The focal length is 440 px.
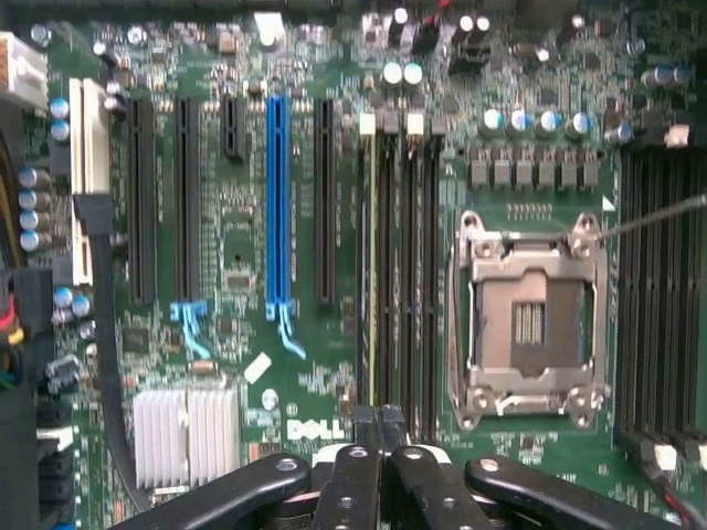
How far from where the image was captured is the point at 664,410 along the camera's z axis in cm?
20.6

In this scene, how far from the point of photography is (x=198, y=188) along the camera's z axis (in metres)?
0.197

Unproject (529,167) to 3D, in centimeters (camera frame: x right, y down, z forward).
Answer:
(8.0, -4.7, 19.6)

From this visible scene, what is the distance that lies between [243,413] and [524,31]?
22.0 centimetres

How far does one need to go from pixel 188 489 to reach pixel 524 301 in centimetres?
17.5

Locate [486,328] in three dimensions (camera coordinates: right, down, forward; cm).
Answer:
(6.2, 2.7, 20.2)

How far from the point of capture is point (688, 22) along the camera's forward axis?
204mm

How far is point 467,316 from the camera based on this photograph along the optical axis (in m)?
0.202

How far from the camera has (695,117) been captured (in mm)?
205

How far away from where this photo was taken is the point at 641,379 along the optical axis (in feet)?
0.674

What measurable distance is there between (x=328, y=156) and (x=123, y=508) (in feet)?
0.622

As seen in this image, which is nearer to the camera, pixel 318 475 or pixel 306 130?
pixel 318 475

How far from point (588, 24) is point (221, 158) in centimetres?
18.2

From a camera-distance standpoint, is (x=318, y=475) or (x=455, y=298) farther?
(x=455, y=298)

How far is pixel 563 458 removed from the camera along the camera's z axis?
20.8 centimetres

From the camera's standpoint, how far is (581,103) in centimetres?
20.2

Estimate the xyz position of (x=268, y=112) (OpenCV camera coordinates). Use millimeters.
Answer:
(-36, -69, 189)

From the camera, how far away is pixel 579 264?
0.654 ft

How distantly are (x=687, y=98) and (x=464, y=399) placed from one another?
0.583 feet
